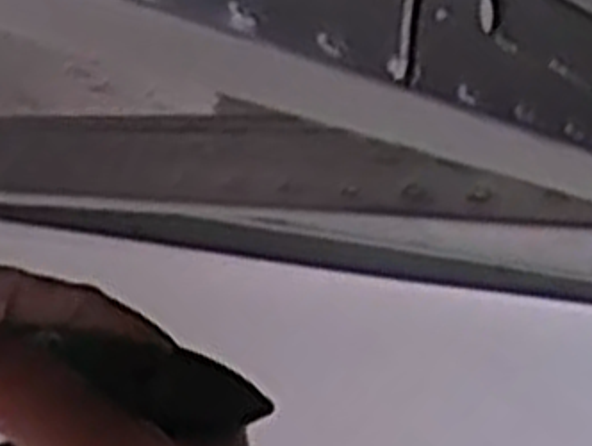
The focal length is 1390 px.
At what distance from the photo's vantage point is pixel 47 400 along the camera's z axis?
33.6 centimetres

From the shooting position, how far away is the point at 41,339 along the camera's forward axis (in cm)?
35.5

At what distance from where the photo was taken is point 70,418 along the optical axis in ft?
1.09

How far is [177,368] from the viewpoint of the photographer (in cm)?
35.3

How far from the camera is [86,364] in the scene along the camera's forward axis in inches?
13.71

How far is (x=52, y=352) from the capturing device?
0.35 m
